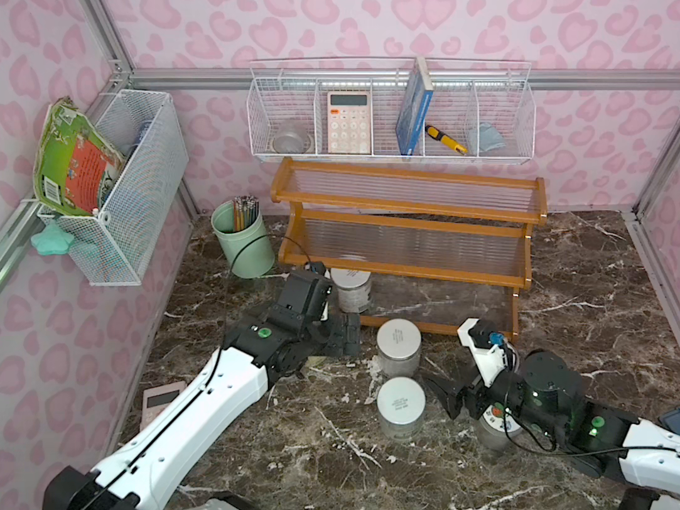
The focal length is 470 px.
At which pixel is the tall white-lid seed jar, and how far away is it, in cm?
(399, 340), 88.1 cm
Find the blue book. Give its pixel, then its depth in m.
(415, 107), 0.887 m
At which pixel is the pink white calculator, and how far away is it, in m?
(349, 115), 0.956 m
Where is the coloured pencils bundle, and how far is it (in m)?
(245, 208), 1.009 m
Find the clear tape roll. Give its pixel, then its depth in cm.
(287, 142), 98.0 cm
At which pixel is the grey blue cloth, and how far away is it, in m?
(490, 139), 1.025 m
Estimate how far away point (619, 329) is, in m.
1.01
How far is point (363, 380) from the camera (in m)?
0.94
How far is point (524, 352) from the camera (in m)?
0.97
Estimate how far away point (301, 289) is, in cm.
61.6
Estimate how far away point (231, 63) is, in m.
0.97
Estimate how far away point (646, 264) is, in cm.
114.0
